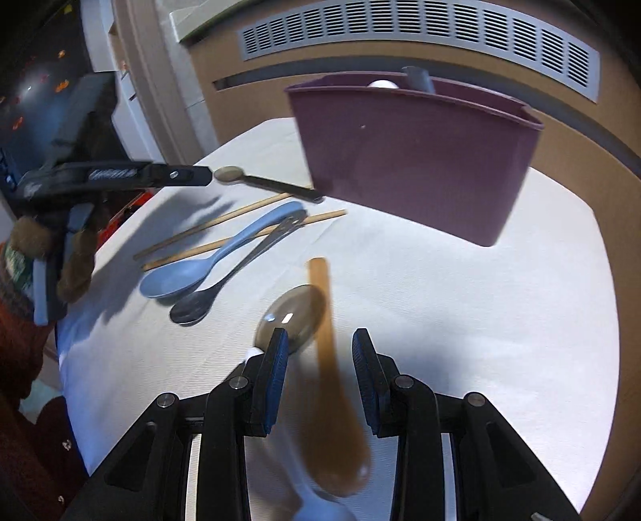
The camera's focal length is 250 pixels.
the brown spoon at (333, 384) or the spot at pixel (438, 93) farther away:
The spot at pixel (438, 93)
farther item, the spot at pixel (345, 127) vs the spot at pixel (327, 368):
The spot at pixel (345, 127)
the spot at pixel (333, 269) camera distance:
16.7 cm
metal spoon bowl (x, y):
(294, 316)
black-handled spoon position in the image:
(264, 181)
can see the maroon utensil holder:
1
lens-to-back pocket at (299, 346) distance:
Back pocket not found
